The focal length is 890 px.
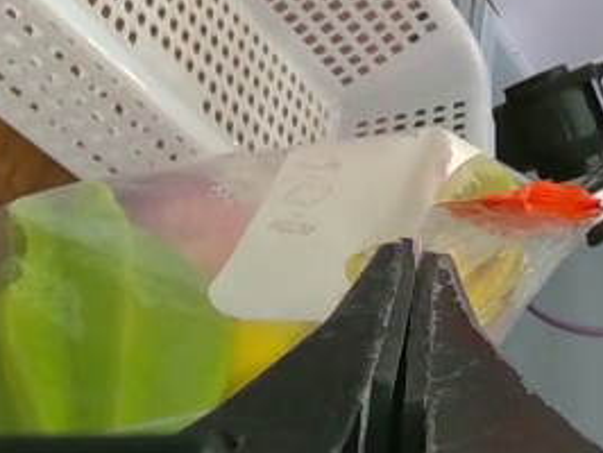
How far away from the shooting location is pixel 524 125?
2.240 feet

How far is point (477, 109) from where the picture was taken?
1.877 feet

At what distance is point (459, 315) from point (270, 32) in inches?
19.31

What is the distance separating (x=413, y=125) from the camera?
0.59 m

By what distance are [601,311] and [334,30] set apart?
503 millimetres

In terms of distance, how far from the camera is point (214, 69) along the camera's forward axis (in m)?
0.52

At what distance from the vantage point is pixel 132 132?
0.35 meters

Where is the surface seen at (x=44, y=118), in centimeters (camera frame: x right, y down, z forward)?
(-10.3, -4.5, 38.2)

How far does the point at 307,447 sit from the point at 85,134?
32.1cm

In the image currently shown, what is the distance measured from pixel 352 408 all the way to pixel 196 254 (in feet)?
0.41

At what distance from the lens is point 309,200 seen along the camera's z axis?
0.21m

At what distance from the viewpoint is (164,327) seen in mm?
199

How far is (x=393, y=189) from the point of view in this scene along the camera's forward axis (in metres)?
0.20

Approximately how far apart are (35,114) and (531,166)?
0.42 m

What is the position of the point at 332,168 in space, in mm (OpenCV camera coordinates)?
(8, -14, 213)

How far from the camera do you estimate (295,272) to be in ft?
0.61

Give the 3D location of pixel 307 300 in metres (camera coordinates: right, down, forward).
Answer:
(0.002, 0.014, 0.178)

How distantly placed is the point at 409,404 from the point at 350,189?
0.12m
